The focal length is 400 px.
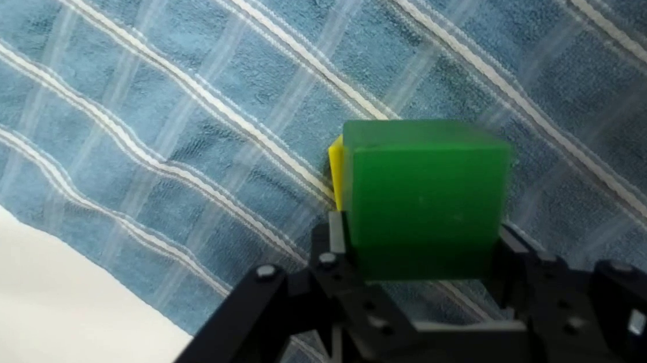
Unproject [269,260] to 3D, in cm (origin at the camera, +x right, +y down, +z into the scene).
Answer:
(-3.8, 5.5, 27.6)

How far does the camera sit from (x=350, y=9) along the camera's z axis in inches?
8.53

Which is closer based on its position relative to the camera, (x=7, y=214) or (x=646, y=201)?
(x=646, y=201)

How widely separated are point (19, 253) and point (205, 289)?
161mm

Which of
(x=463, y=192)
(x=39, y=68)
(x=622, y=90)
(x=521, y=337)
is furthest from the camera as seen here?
(x=39, y=68)

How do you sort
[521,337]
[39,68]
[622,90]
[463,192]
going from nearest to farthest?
1. [521,337]
2. [463,192]
3. [622,90]
4. [39,68]

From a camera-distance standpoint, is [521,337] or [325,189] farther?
[325,189]

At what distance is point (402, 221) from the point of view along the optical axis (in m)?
0.134

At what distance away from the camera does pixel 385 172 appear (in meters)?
0.128

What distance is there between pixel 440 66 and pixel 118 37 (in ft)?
0.646

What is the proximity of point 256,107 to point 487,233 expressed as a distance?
0.523 feet

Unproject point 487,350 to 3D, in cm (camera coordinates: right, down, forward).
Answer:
(3.6, 3.7, 8.5)

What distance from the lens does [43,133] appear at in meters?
0.282

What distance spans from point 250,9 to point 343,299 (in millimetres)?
190

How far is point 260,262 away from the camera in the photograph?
277 millimetres

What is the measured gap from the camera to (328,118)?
9.40 inches

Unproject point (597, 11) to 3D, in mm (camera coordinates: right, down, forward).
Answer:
(137, -85, 197)

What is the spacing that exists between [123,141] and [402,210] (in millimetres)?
211

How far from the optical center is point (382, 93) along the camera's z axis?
0.752ft

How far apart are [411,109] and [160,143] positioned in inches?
6.34

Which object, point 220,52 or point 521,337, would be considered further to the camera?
point 220,52

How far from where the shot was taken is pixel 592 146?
21.4 centimetres

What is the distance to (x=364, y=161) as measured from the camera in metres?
0.127
